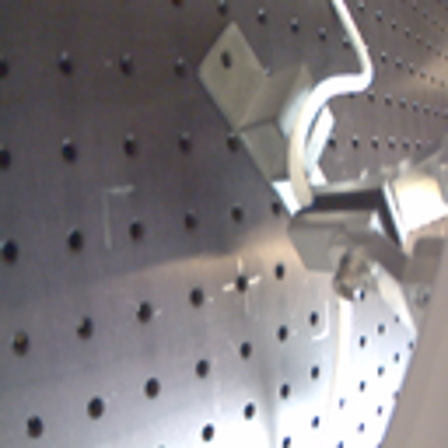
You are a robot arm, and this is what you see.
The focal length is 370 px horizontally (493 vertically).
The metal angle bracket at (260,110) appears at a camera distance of 158mm.
